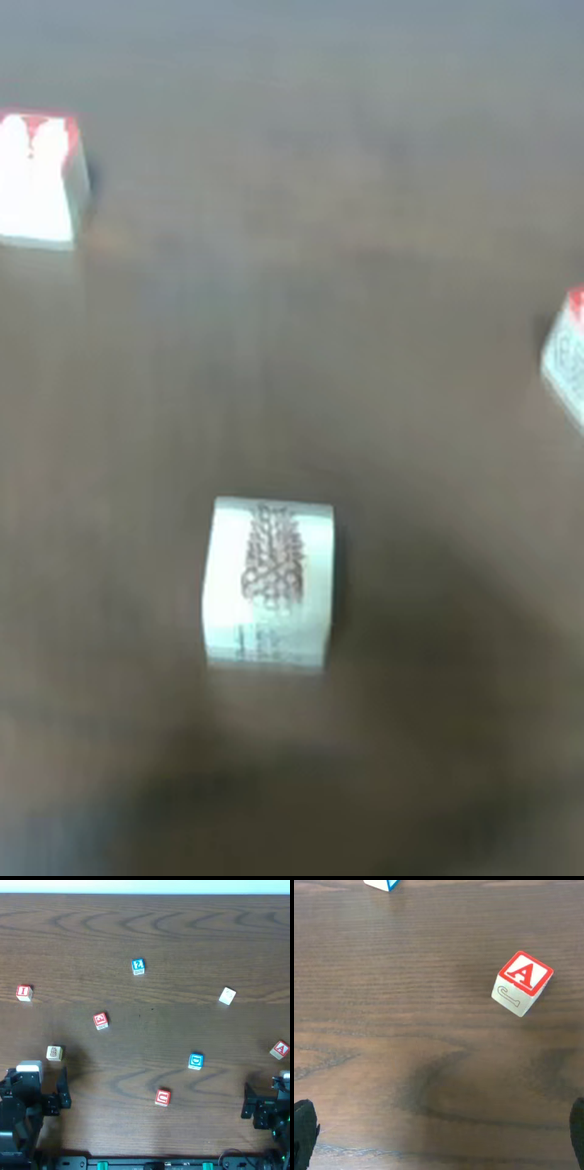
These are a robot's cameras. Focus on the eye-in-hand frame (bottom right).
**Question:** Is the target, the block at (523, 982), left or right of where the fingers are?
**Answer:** right

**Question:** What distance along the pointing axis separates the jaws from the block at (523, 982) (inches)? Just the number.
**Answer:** 4.0

